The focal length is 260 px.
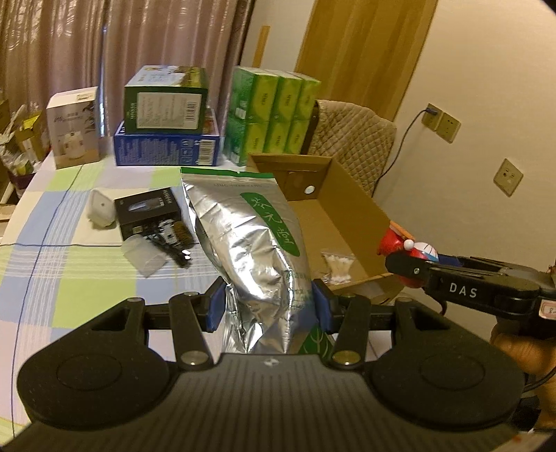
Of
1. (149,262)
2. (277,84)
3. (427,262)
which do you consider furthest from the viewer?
(277,84)

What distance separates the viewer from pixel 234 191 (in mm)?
162

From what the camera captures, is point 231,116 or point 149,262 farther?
point 231,116

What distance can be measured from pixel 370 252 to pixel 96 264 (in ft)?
1.723

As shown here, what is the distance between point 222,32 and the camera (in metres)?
1.128

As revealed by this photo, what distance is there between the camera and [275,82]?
1.924 ft

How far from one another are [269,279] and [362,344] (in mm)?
72

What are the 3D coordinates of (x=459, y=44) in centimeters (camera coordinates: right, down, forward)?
(66.5, -64.7, 58.4)

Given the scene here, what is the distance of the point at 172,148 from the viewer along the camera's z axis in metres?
0.597

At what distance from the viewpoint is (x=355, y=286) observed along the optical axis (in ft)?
1.059

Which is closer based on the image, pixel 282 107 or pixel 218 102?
pixel 282 107

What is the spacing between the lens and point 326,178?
0.623 m

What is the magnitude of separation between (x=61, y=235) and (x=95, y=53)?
49.99 inches

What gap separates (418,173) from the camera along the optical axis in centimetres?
89.7

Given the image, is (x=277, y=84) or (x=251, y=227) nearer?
(x=251, y=227)

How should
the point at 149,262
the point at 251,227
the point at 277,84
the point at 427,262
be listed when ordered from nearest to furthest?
1. the point at 251,227
2. the point at 427,262
3. the point at 149,262
4. the point at 277,84

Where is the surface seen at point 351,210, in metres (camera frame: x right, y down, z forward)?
(0.160, -0.033, 0.552)

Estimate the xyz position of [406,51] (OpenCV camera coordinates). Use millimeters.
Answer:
(505, -669, 744)

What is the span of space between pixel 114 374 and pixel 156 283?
0.381m

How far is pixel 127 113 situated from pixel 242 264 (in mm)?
561

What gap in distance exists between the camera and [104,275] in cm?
36.2

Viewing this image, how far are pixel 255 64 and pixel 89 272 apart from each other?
1.047 meters

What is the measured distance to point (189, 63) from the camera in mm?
1236
